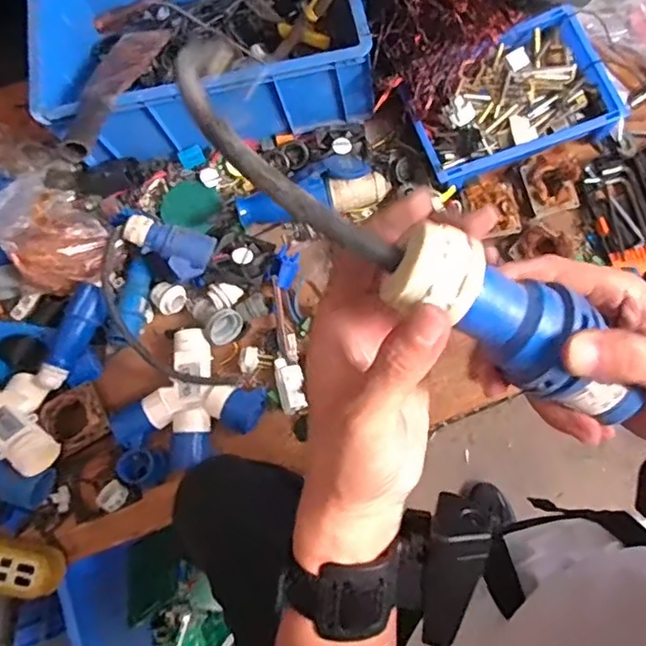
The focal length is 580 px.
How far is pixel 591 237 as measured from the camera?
0.86m

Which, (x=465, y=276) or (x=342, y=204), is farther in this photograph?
(x=342, y=204)

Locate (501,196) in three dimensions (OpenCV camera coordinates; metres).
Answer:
(0.274, -0.195, 0.848)

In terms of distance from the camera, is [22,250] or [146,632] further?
[146,632]

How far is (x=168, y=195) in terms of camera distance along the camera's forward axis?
964mm

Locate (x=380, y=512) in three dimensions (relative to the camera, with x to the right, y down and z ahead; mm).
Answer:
(29, 87, 285)

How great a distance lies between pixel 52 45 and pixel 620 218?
924 millimetres

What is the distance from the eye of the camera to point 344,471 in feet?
0.81

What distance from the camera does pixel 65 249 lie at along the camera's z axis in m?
0.85

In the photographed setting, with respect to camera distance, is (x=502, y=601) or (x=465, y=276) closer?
(x=465, y=276)

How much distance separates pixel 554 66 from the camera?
84.8cm

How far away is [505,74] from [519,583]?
2.316ft

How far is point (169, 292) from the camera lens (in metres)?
0.92

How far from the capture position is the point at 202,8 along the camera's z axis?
987mm

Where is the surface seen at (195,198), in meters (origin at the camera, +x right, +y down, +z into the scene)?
(-0.198, -0.204, 0.954)

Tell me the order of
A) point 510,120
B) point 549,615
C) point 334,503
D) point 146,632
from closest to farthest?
point 334,503
point 549,615
point 510,120
point 146,632

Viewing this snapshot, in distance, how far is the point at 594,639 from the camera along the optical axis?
0.39 meters

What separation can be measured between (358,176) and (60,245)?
16.68 inches

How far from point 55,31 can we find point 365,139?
519 millimetres

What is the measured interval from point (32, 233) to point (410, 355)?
74.0 centimetres

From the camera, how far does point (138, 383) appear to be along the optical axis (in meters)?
0.92

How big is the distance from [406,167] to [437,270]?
0.73m

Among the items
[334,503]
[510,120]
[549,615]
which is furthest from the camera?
[510,120]
